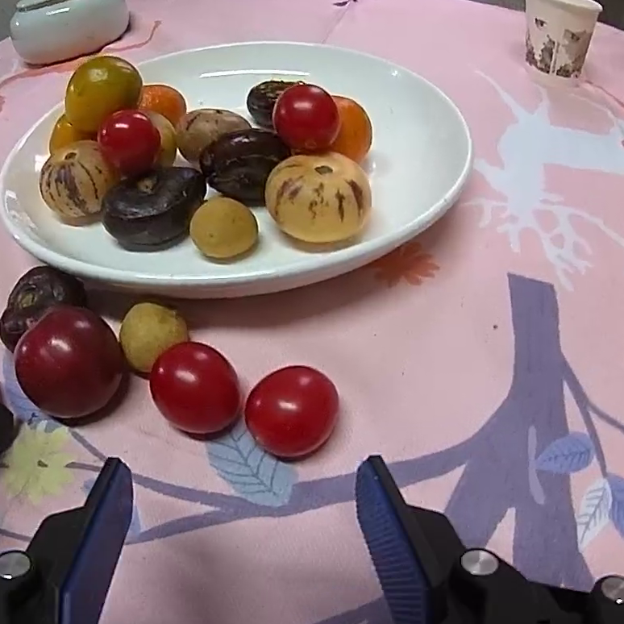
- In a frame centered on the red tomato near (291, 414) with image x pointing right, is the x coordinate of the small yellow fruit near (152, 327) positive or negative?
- negative
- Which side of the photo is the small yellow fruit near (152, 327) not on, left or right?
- right
